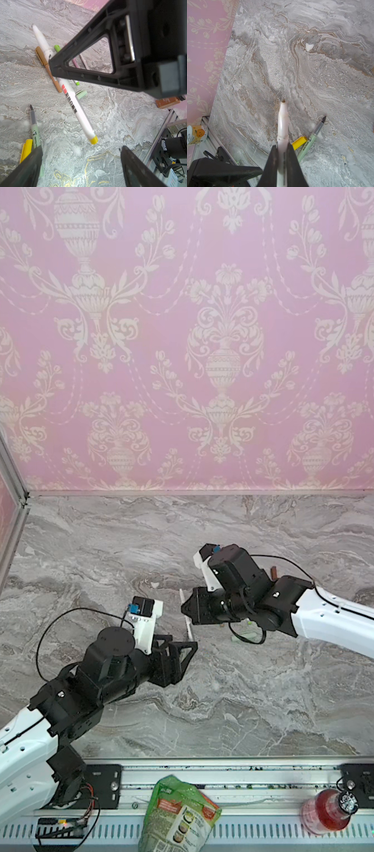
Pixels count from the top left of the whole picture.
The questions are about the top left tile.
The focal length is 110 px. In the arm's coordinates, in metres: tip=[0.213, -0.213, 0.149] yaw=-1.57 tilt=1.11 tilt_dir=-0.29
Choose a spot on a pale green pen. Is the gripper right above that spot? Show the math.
Pale green pen: at (35, 134)
Where the gripper would land: (42, 158)
Gap right in the picture ≈ -0.023 m
Gap up in the picture ≈ 0.036 m
Picture right, in the arm's axes = (cos(yaw), sin(yaw)) = (cos(-1.57), sin(-1.57)) = (0.001, -1.000)
Picture up, in the arm's axes = (-sin(yaw), cos(yaw)) = (1.000, 0.001)
Move = gap right × picture right + gap up × picture up = -0.023 × (0.001, -1.000) + 0.036 × (1.000, 0.001) = (0.036, 0.023) m
New position = tip + move = (0.213, -0.213) + (0.036, 0.023) = (0.249, -0.190) m
Distance to move = √(0.036² + 0.023²) = 0.043 m
Lined up (within 0.02 m)? 0.043 ≥ 0.02, so no
